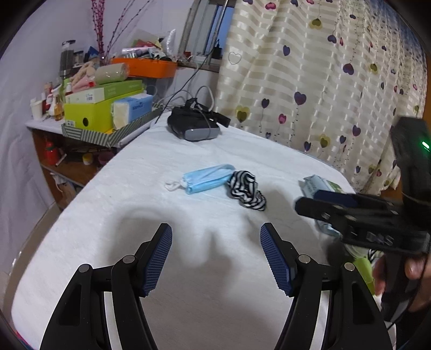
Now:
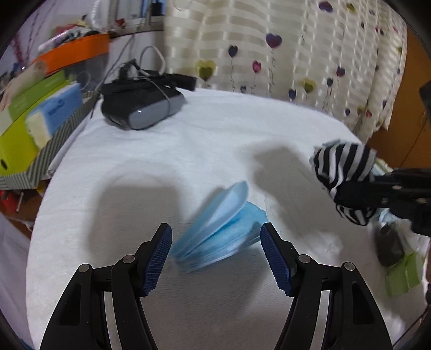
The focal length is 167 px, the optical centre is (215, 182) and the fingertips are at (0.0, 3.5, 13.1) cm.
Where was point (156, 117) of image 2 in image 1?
[200, 137]
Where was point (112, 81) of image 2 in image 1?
[180, 106]
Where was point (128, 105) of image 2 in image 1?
[186, 124]
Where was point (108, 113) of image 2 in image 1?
[172, 124]
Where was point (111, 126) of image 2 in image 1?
[170, 133]
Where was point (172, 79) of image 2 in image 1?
[215, 116]
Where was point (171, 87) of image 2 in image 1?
[214, 121]
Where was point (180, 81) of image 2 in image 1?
[220, 118]
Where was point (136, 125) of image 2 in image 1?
[187, 137]
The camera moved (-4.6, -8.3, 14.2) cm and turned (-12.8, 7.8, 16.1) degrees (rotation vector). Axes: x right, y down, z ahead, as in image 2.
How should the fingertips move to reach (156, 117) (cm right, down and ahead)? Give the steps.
Same point in image 1: (200, 137)
Lens distortion: too large to triangulate
Depth by eye ≈ 23.2 cm
Right of the camera ≈ -9.1 cm
Down from the camera ≈ -10.1 cm
Offset = (right, down, depth) - fingertips = (-9.1, -10.1, 23.2) - (0.0, 3.5, 13.1) = (-9.1, -13.6, 10.1) cm
Between the fingers? no
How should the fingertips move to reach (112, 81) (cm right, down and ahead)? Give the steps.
Same point in image 1: (180, 106)
Lens distortion: too large to triangulate
Depth by eye ≈ 17.8 cm
Right of the camera ≈ -15.3 cm
Down from the camera ≈ -15.1 cm
Offset = (right, down, depth) - fingertips = (-15.3, -15.1, 17.8) - (0.0, 3.5, 13.1) = (-15.3, -18.6, 4.7) cm
Between the fingers? no
